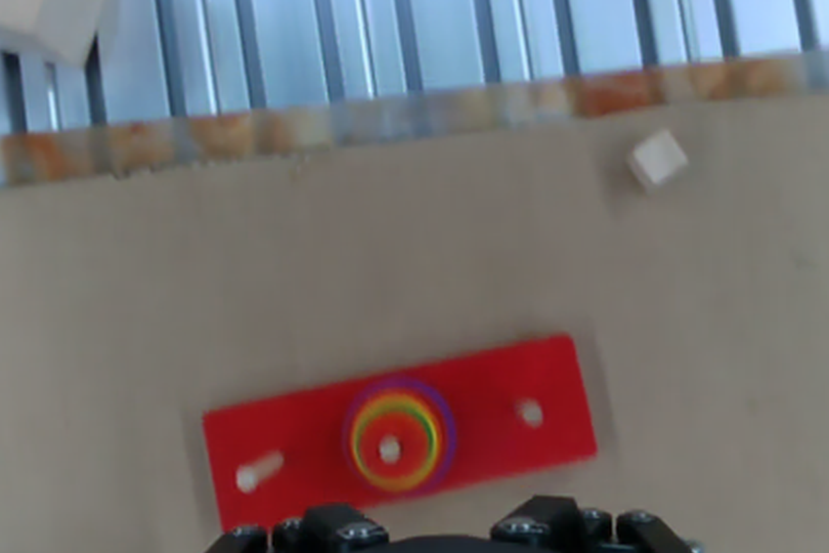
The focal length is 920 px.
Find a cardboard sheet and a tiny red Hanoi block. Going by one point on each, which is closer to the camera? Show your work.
Cardboard sheet: pixel (58, 314), depth ≈ 45.7 cm
Tiny red Hanoi block: pixel (412, 431), depth ≈ 39.4 cm
Compare the depths: 39.4 < 45.7
Answer: tiny red Hanoi block
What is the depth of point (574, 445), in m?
0.438
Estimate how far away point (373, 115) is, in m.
0.468
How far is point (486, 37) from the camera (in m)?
0.472
